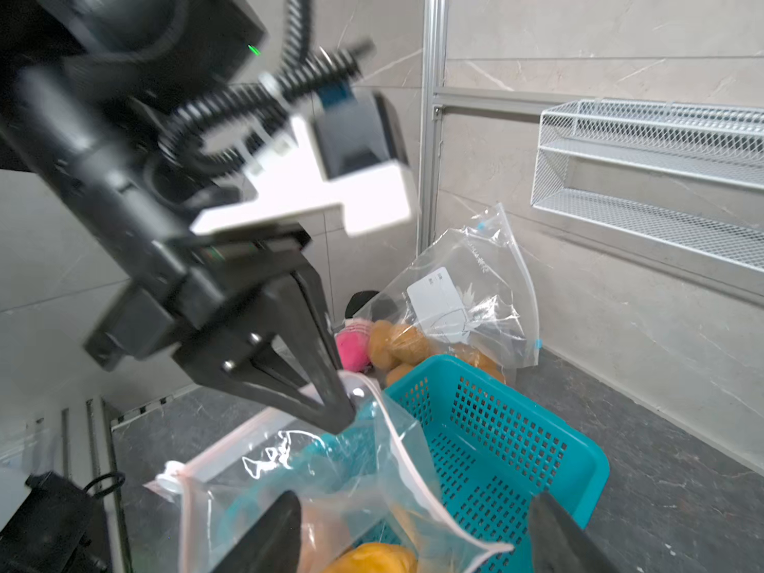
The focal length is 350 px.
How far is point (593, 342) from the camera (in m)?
0.670
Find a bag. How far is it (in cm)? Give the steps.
Position in the image: (460, 305)
Edges: (369, 344), (531, 281)
Span in the image = sqrt((531 - 369)^2 + (344 - 281)^2) = 174 px
Physical span ≈ 28.8 cm
Distance = focal length * physical span / span in the image = 350 * 28.8 / 174 = 57.9 cm
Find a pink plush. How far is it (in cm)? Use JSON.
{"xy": [354, 337], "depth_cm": 62.3}
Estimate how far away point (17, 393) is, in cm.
50.7
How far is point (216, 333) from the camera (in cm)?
15.5
